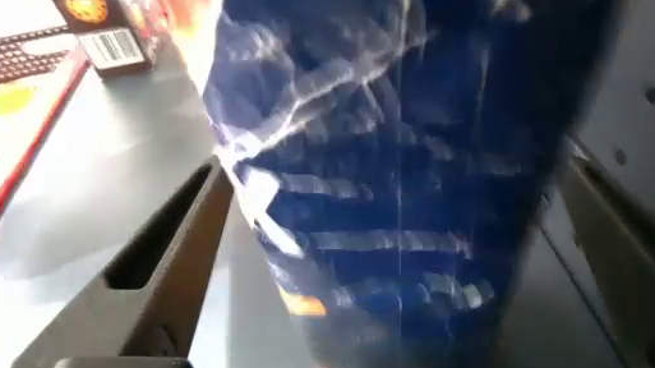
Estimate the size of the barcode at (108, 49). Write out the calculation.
Physical size ≈ 4.1 cm
Edges: (87, 53), (137, 44)
Apparent size = √((137 − 87)² + (53 − 44)²) = 51 px
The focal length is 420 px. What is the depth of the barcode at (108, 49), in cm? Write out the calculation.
Distance = focal length × physical size ÷ apparent size = 420 × 4.1 ÷ 51 = 33.8 cm
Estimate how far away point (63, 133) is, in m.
0.301
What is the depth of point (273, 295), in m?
0.209
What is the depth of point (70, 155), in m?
0.282
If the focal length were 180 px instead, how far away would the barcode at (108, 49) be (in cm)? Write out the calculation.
Distance = focal length × physical size ÷ apparent size = 180 × 4.1 ÷ 51 = 14.5 cm
